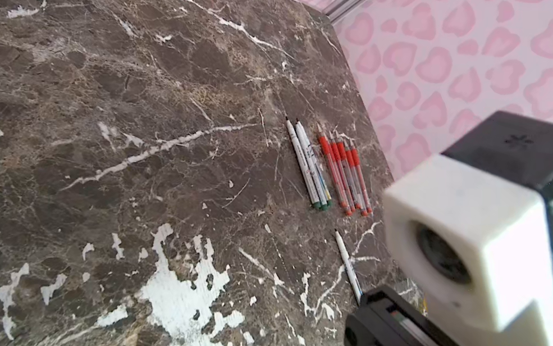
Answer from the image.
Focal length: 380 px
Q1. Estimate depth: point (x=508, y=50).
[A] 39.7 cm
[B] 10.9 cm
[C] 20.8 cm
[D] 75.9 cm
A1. D

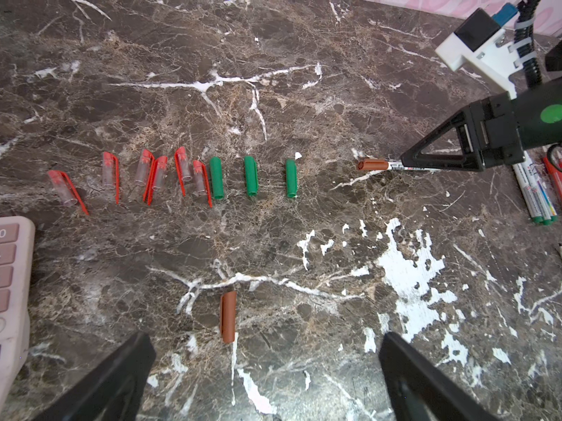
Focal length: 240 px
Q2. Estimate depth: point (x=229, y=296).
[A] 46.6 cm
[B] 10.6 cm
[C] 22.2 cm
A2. C

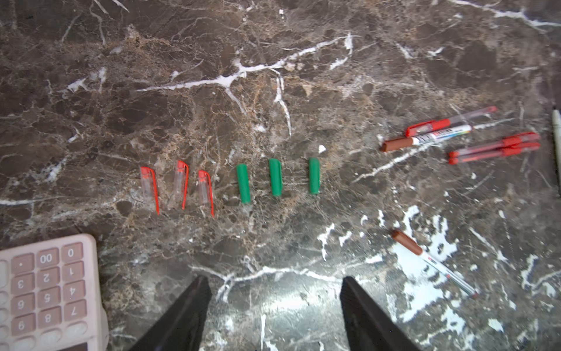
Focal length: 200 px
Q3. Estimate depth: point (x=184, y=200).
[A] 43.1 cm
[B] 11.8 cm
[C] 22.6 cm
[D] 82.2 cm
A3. C

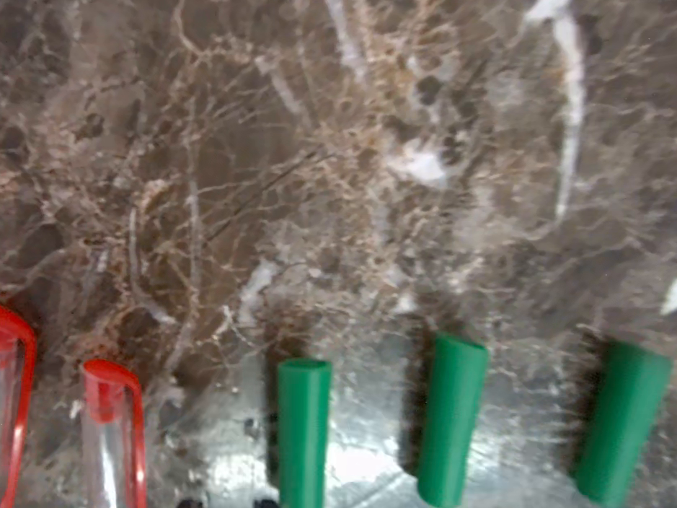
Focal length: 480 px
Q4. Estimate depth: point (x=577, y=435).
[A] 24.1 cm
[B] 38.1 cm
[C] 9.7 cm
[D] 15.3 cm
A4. D

